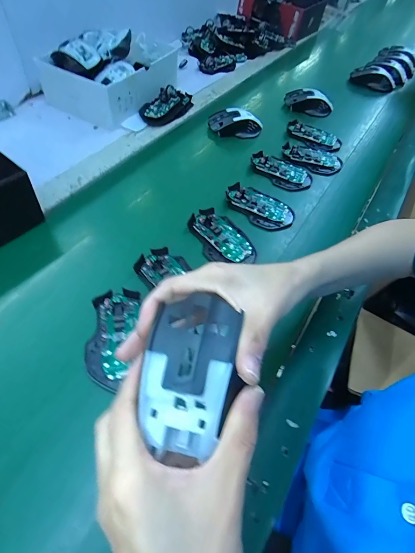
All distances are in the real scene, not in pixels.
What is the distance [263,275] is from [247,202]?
279mm

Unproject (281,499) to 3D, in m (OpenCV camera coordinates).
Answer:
(0.067, 0.204, 0.303)

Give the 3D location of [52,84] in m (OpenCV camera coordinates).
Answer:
(-0.316, -0.390, 0.582)

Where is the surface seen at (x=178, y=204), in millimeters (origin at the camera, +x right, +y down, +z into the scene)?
(-68, -172, 709)

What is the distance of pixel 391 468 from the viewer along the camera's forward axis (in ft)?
0.743

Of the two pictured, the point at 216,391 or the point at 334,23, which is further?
the point at 334,23

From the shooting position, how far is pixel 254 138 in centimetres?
62.1

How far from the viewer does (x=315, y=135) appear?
0.634m

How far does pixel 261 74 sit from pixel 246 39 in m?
0.102

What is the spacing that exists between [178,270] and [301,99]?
548 millimetres

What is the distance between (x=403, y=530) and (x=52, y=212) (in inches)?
20.18

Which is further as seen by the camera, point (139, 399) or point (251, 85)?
point (251, 85)

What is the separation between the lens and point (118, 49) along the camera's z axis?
22.92 inches

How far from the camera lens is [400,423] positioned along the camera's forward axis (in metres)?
0.244

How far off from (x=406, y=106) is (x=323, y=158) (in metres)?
0.419

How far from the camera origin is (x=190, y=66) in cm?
78.3

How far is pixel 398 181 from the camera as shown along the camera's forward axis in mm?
588

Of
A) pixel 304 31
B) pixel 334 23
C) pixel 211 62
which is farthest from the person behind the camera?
pixel 334 23

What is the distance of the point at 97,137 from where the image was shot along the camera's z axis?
1.975ft

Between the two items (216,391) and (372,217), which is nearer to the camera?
(216,391)

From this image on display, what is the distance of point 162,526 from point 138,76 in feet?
2.235

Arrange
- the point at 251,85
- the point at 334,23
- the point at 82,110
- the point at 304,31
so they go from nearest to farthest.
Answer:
the point at 82,110 < the point at 251,85 < the point at 304,31 < the point at 334,23

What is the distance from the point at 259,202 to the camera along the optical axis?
0.506 m
